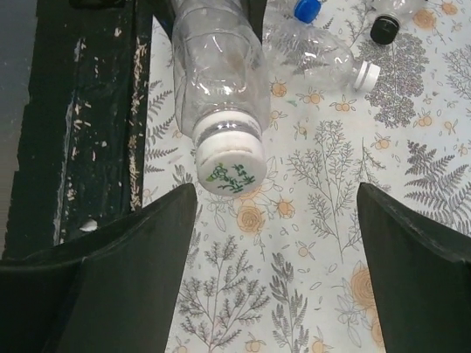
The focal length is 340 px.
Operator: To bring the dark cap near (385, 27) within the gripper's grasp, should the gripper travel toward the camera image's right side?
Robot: Yes.
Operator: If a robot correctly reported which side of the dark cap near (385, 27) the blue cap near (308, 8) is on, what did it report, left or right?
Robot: Left.
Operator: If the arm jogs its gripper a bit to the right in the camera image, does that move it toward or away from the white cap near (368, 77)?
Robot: Toward.
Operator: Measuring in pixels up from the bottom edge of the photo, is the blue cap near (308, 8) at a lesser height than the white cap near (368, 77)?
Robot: No.
